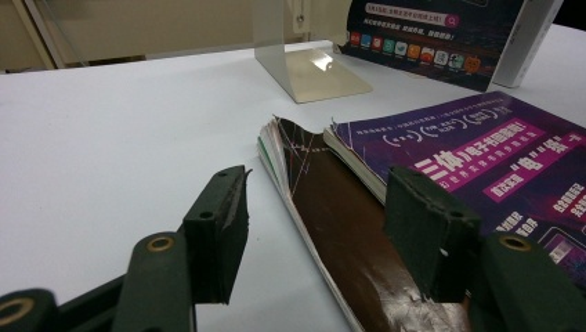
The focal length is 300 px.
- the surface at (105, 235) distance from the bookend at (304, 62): 273 millimetres
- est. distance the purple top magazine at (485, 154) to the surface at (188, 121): 218 millimetres
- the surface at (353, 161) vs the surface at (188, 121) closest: the surface at (353, 161)
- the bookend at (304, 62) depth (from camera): 348 millimetres
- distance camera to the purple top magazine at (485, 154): 192 millimetres
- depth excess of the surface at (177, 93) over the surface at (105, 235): 130 millimetres
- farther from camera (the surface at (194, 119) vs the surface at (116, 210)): the surface at (194, 119)
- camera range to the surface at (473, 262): 68 millimetres
